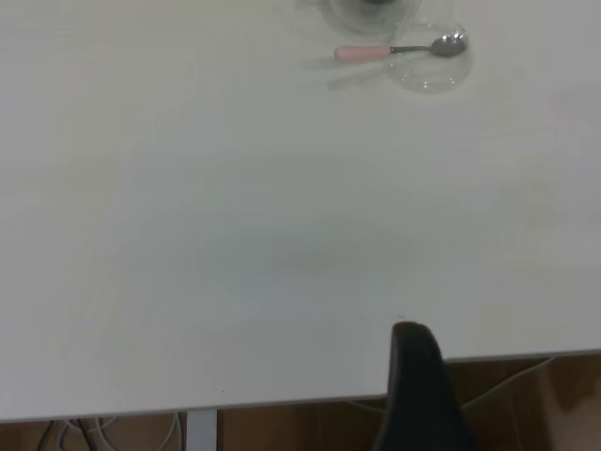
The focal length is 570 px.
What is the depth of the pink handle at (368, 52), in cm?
57.0
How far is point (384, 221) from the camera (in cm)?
50.6
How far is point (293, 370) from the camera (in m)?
0.45
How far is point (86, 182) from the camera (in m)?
0.52
